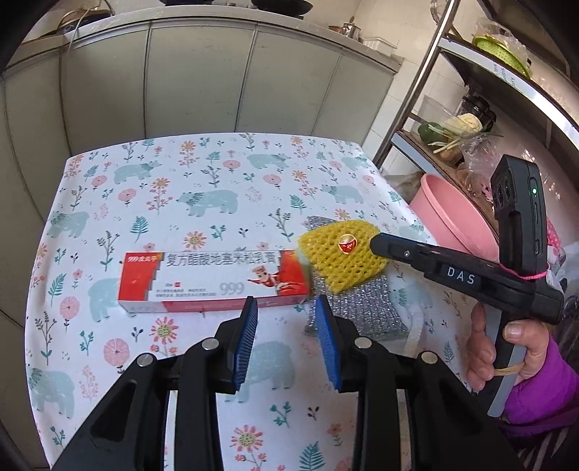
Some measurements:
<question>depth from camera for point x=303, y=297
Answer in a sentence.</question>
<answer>Point x=303, y=297 has a depth from the camera of 6.5 in.</answer>
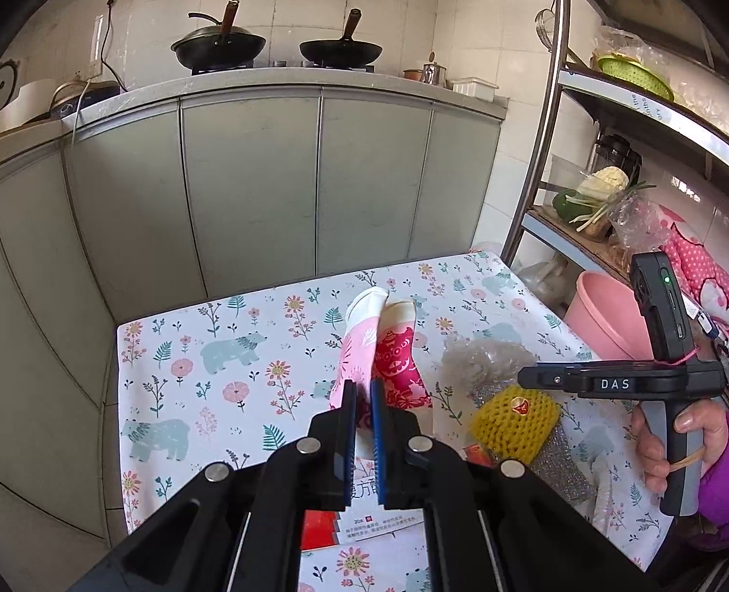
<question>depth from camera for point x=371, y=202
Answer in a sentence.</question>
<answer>Point x=371, y=202 has a depth from the camera of 39.3 in.</answer>
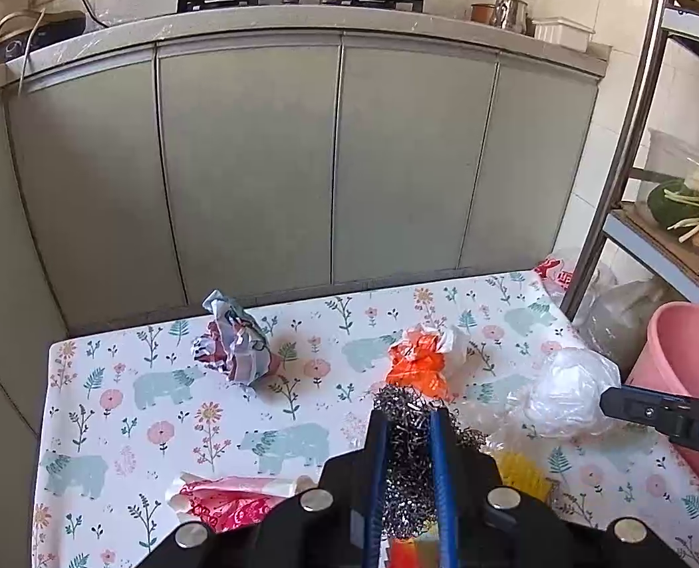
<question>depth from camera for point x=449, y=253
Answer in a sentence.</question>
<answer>Point x=449, y=253 has a depth from the camera of 46.9 in.</answer>
